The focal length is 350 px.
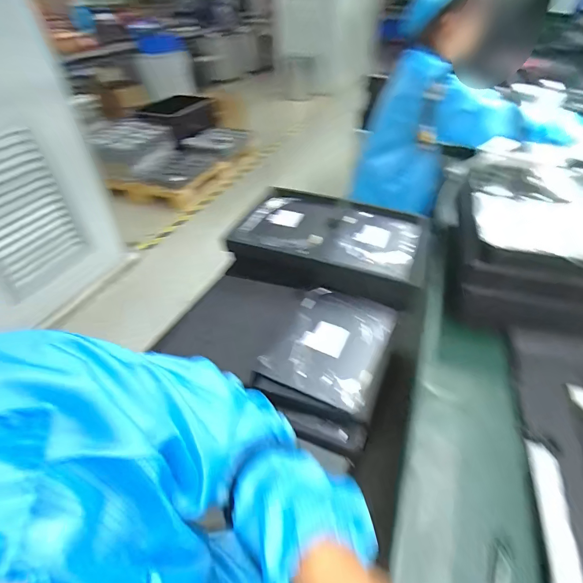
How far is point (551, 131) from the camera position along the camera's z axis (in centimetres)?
96.1

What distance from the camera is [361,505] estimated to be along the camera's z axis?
29.3cm

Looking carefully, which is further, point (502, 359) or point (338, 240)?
point (338, 240)

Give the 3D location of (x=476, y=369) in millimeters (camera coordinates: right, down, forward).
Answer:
(267, 113, 506)

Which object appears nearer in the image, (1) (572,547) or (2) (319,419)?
(1) (572,547)

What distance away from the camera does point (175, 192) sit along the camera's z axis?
6.987 feet

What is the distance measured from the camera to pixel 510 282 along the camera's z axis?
1.713 feet

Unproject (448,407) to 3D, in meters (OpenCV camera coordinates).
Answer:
(0.214, 0.158, 0.476)

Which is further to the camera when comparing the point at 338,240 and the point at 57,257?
the point at 57,257

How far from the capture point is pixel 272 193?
0.947 m

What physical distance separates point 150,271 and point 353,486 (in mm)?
1667

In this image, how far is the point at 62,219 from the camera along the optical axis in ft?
4.631

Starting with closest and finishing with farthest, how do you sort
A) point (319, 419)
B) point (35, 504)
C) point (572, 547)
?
point (35, 504) → point (572, 547) → point (319, 419)

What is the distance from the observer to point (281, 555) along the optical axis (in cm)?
23.9

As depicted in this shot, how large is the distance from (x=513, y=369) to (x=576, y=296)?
0.445 ft

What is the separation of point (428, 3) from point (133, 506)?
60.47 inches

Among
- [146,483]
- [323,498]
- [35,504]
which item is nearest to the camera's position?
[35,504]

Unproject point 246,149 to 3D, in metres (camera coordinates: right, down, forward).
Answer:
(-0.327, -1.025, 2.528)

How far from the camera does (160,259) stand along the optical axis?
1809 mm

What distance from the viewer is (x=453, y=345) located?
53.7cm

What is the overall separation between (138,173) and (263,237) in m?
1.713

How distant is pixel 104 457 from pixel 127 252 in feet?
5.809

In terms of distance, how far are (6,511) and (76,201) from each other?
149.1 centimetres
